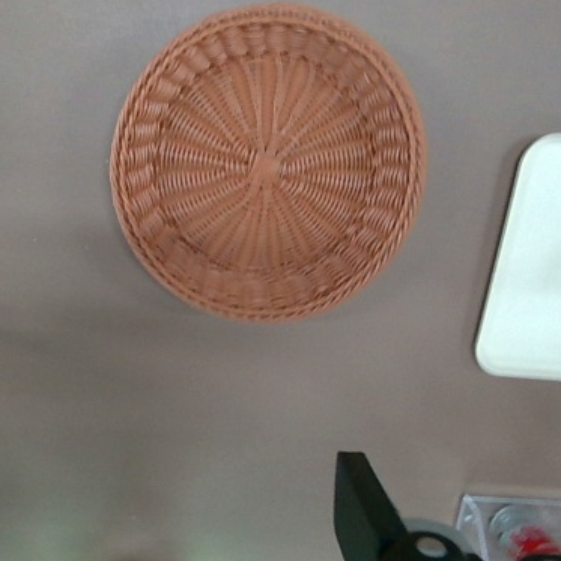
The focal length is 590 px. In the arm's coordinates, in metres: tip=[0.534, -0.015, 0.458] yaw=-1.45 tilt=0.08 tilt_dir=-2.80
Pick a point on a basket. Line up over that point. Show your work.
Basket: at (268, 161)
Spot straight below the gripper: (189, 220)
Offset right in the image ≈ 0.080 m
Offset up in the image ≈ 0.058 m
Image right, in the arm's axes = (cos(yaw), sin(yaw)) = (cos(-1.45), sin(-1.45)) = (0.121, -0.993)
Image up, in the arm's axes = (-sin(yaw), cos(yaw)) = (0.993, 0.121)
Move = offset right * image right + offset up * image up = 0.080 * (0.121, -0.993) + 0.058 * (0.993, 0.121) = (0.067, -0.072) m
New position = tip + move = (0.534, -0.015) + (0.067, -0.072) = (0.601, -0.087) m
Distance to move = sqrt(0.067^2 + (-0.072)^2) = 0.098 m
Lined up to begin with (within 0.02 m)? 0.098 >= 0.02, so no
